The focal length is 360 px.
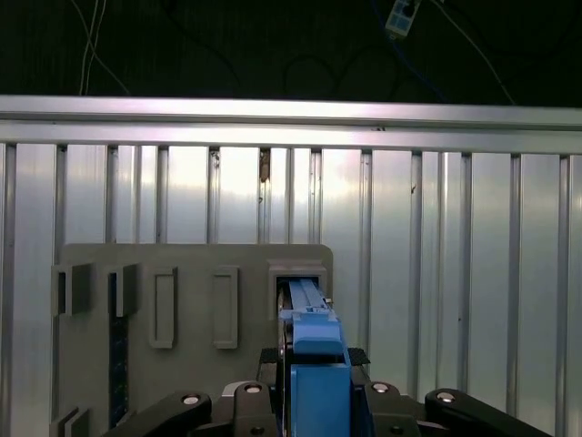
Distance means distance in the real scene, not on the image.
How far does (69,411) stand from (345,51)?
1.138 m

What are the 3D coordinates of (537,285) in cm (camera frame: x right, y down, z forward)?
(19.9, 5.0, 28.5)

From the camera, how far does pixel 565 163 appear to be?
0.947 ft

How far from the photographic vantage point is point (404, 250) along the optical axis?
28.4cm

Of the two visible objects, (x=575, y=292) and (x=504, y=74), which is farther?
(x=504, y=74)

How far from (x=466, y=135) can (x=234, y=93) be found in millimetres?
955

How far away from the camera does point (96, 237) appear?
0.920 feet

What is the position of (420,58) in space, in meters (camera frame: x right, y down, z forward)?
(0.413, -0.513, 1.122)

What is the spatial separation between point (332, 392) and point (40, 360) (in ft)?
0.872

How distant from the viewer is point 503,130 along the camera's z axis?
0.284m

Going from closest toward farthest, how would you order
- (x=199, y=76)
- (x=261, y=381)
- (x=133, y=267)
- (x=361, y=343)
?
(x=261, y=381), (x=133, y=267), (x=361, y=343), (x=199, y=76)

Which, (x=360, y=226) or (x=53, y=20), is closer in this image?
(x=360, y=226)

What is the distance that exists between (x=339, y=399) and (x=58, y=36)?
1403mm

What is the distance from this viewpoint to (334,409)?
0.404 ft

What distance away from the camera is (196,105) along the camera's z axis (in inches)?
11.09

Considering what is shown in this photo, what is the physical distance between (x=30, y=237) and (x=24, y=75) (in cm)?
115.5

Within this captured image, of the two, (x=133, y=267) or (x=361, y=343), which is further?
(x=361, y=343)

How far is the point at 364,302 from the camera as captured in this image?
0.933ft

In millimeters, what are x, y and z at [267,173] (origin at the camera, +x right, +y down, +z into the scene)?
(-17, -39, 287)

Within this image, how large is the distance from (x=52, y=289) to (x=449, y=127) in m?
0.319

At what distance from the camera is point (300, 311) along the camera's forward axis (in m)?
0.155

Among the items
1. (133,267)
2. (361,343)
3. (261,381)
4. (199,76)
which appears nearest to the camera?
(261,381)

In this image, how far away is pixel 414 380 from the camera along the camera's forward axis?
0.933 ft
